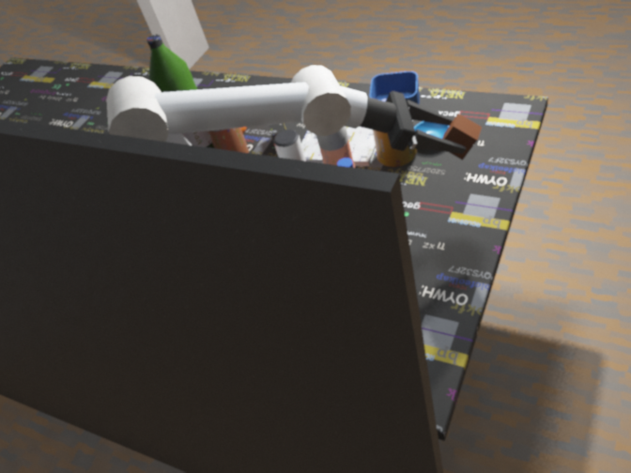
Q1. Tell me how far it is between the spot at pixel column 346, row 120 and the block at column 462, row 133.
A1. Estimated: 21.4 centimetres.

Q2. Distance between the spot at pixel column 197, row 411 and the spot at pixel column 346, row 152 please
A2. I get 57.6 centimetres.

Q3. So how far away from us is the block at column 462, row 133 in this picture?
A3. It's roughly 101.5 centimetres from the lens.

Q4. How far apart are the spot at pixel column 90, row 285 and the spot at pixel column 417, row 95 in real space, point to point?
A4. 86.2 centimetres

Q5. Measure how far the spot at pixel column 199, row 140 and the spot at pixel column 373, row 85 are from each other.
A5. Looks like 43.5 centimetres.

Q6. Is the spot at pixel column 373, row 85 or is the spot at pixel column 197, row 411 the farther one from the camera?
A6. The spot at pixel column 373, row 85 is further away.

